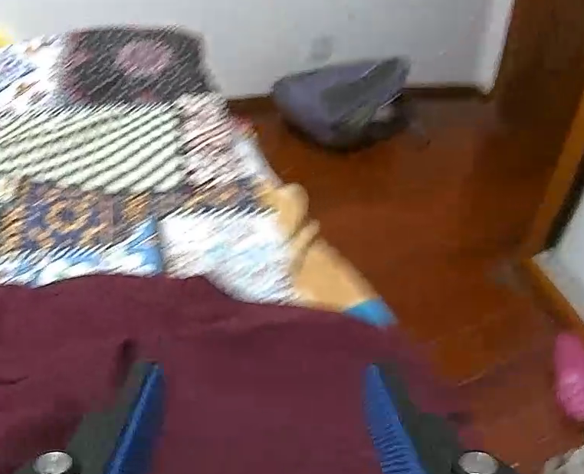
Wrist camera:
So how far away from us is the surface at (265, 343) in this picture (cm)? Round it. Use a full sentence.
The surface at (265, 343) lies at roughly 28 centimetres from the camera.
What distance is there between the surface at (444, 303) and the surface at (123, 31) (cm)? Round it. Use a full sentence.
The real-world distance between the surface at (444, 303) and the surface at (123, 31) is approximately 92 centimetres.
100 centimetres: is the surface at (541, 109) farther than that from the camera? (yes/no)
Yes.
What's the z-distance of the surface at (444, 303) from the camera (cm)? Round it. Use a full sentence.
The surface at (444, 303) has a depth from the camera of 110 centimetres.
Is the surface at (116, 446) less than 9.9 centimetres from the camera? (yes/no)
Yes.
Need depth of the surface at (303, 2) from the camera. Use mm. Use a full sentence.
The surface at (303, 2) has a depth from the camera of 1515 millimetres.
